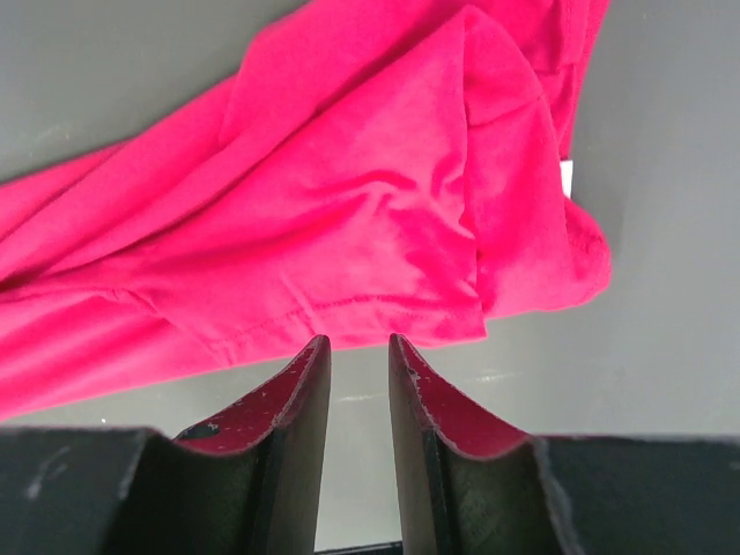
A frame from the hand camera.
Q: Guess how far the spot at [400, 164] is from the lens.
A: Approximately 200 millimetres.
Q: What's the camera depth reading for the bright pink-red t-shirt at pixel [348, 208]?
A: Approximately 212 millimetres.
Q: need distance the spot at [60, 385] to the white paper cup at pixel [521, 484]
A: Not in view.
